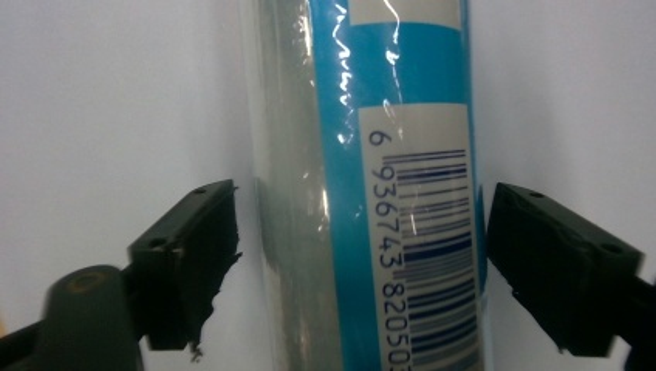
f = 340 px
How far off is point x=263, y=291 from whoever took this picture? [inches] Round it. 5 in.
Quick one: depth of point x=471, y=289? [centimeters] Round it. 7 cm.
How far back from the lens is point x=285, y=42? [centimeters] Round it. 7 cm.
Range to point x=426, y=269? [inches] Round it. 3 in.
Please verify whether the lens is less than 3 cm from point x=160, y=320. No.
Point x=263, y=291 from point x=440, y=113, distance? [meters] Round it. 0.09 m.
